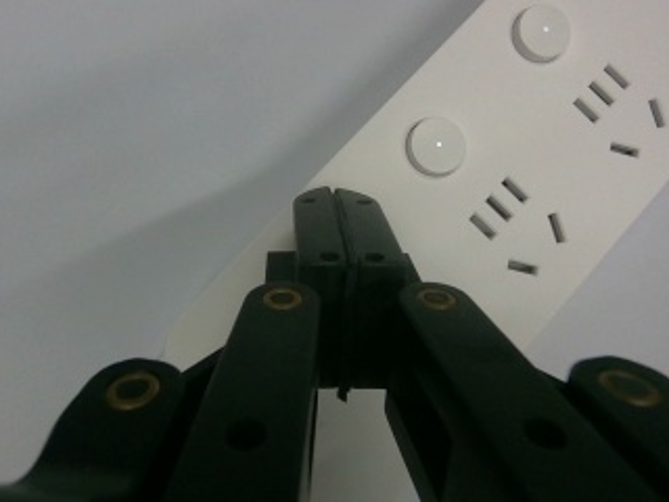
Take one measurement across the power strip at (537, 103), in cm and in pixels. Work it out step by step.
Real size ≈ 6.7 cm
Edges: (455, 33), (648, 199)
Apparent size = √((648 − 455)² + (199 − 33)²) = 255 px
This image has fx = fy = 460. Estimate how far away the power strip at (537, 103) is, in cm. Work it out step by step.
Depth = focal length × real size ÷ apparent size = 460 × 6.7 ÷ 255 = 12.1 cm
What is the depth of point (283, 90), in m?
0.143
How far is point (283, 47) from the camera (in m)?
0.144
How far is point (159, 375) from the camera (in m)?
0.063
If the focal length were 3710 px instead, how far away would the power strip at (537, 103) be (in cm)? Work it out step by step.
Depth = focal length × real size ÷ apparent size = 3710 × 6.7 ÷ 255 = 97.5 cm
